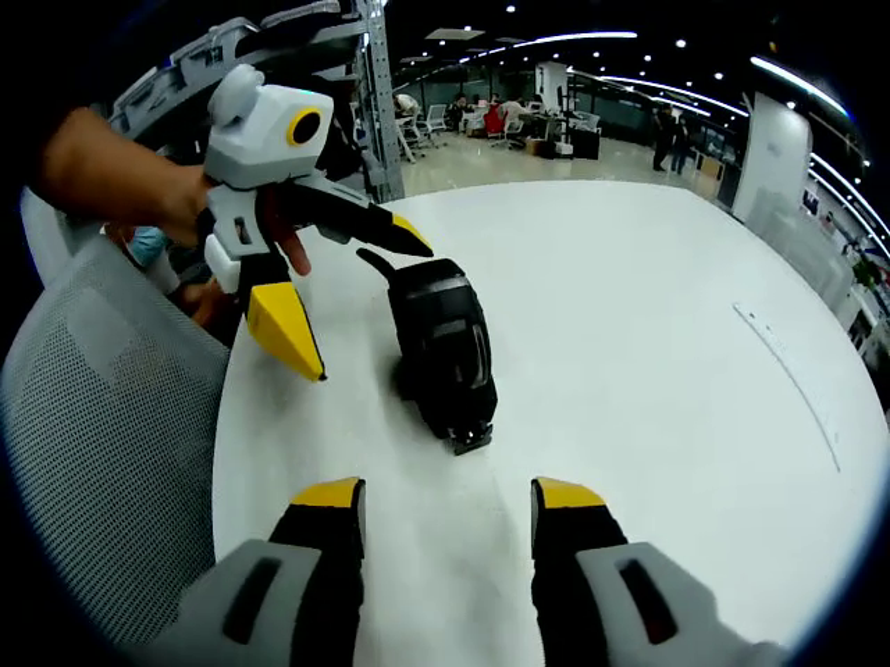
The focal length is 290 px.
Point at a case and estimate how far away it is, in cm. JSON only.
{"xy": [441, 348], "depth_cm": 14.4}
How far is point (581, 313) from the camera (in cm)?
25.2
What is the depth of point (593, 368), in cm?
21.0
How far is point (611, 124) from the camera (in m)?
3.918
